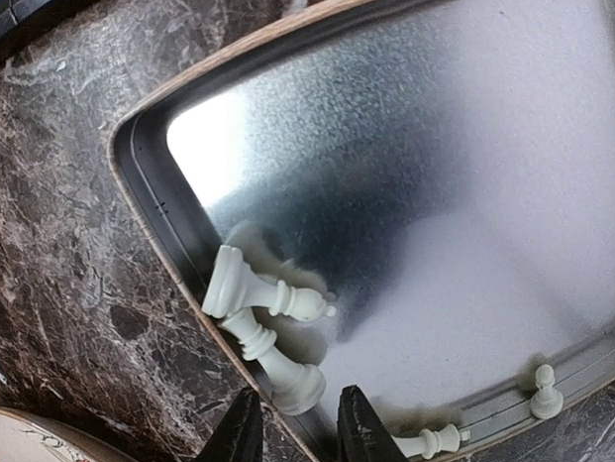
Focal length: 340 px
[INFO] 3D dist the spot at pixel [101, 47] to the spot at pixel [331, 21]: 2.6 inches
[INFO] 3D dist the spot at pixel [134, 248] to the spot at pixel [562, 128]: 5.5 inches
[INFO] 3D dist the spot at pixel [279, 437] to the spot at pixel [262, 339]: 2.7 inches
[INFO] the spot at pixel [331, 21] depth value: 2.8 inches
[INFO] the spot at pixel [562, 128] depth: 3.2 inches
[INFO] the spot at pixel [262, 339] camera range: 3.8 inches
[INFO] the spot at pixel [134, 248] farther than the spot at pixel [101, 47] by: 0.9 inches
